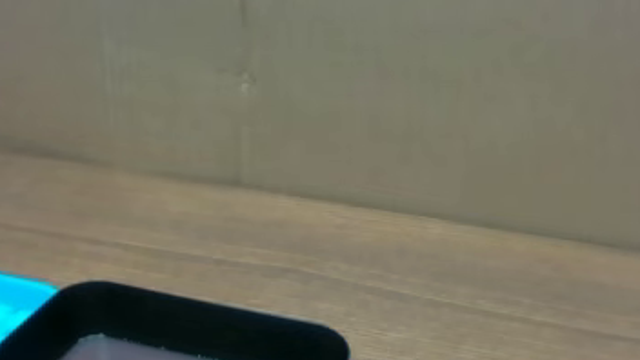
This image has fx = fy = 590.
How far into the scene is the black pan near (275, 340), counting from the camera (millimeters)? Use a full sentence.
The black pan near (275, 340) has a depth from the camera of 363 millimeters.
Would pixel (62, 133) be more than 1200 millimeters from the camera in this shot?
No.
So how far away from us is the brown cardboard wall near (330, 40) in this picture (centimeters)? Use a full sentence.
Along the camera's viewing axis, the brown cardboard wall near (330, 40) is 58.4 centimeters out.
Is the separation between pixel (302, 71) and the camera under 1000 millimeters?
Yes.
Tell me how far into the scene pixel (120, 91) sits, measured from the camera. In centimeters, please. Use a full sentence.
The estimated depth of pixel (120, 91) from the camera is 64.2 centimeters.
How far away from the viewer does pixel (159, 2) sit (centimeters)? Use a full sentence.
Relative to the camera, pixel (159, 2) sits at a depth of 59.6 centimeters.
